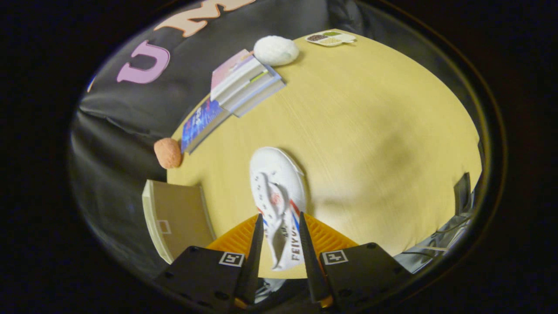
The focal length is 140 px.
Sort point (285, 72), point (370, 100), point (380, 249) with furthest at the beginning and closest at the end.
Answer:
point (285, 72) > point (370, 100) > point (380, 249)

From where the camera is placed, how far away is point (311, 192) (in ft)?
0.781

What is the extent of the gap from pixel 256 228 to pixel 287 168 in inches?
4.69

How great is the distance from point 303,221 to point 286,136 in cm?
20.1

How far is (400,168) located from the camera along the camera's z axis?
0.559 ft

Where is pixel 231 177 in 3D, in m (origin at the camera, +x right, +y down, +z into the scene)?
(-0.128, 0.043, 0.340)

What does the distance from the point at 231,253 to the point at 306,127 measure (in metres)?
0.257

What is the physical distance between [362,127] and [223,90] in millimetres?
325

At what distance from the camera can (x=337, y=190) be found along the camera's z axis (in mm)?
217

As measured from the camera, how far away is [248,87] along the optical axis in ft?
1.012

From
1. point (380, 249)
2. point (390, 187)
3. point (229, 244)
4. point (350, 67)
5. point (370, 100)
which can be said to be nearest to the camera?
point (380, 249)

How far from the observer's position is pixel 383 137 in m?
0.191

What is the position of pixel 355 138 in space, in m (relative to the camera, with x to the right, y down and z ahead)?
(0.124, -0.048, 0.216)

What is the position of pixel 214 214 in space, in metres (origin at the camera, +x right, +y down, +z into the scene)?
(-0.193, 0.167, 0.348)

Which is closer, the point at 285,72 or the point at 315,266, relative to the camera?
the point at 315,266

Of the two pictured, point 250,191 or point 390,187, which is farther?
point 250,191

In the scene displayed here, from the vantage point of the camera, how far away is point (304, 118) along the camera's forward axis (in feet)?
0.896

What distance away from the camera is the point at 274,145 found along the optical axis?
11.58 inches

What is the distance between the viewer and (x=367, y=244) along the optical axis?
67mm

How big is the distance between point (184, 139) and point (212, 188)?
278mm

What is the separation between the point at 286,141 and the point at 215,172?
0.237m

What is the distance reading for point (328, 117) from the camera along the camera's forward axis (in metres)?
0.248

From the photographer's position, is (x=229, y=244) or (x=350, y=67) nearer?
(x=229, y=244)
